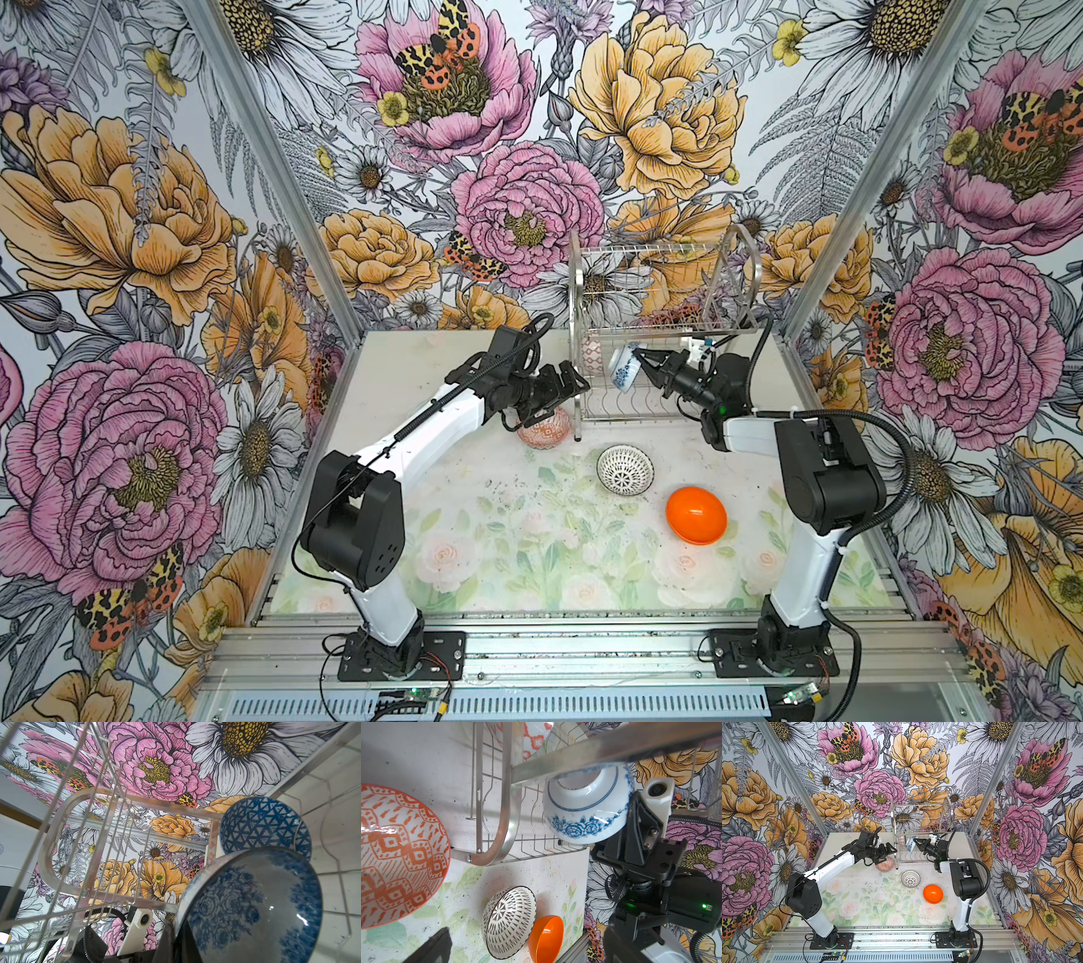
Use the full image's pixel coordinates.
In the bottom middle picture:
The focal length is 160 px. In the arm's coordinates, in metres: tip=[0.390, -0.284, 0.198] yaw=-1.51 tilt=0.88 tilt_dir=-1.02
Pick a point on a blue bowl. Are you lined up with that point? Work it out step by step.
Blue bowl: pixel (580, 810)
Spot straight below the gripper: (429, 878)
Error right in the image ≈ 0.100 m
Error up in the image ≈ 0.081 m
Image right, in the arm's axes = (cos(yaw), sin(yaw)) = (cos(-1.51), sin(-1.51)) = (0.061, -0.998)
Image up, in the arm's axes = (-sin(yaw), cos(yaw)) = (0.998, 0.061)
Move = error right * image right + error up * image up = 0.100 * (0.061, -0.998) + 0.081 * (0.998, 0.061) = (0.087, -0.095) m
Goal = tip + move = (0.390, -0.284) + (0.087, -0.095) = (0.477, -0.379) m
Distance to move = sqrt(0.087^2 + (-0.095)^2) = 0.129 m
Lined up (within 0.02 m)? 0.129 >= 0.02, so no
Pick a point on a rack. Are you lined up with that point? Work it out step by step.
Rack: pixel (503, 793)
Spot straight below the gripper: (429, 878)
Error right in the image ≈ 0.011 m
Error up in the image ≈ 0.086 m
Image right, in the arm's axes = (cos(yaw), sin(yaw)) = (cos(-1.51), sin(-1.51)) = (0.061, -0.998)
Image up, in the arm's axes = (-sin(yaw), cos(yaw)) = (0.998, 0.061)
Move = error right * image right + error up * image up = 0.011 * (0.061, -0.998) + 0.086 * (0.998, 0.061) = (0.086, -0.006) m
Goal = tip + move = (0.390, -0.284) + (0.086, -0.006) = (0.476, -0.290) m
Distance to move = sqrt(0.086^2 + (-0.006)^2) = 0.086 m
Lined up (within 0.02 m)? 0.086 >= 0.02, so no
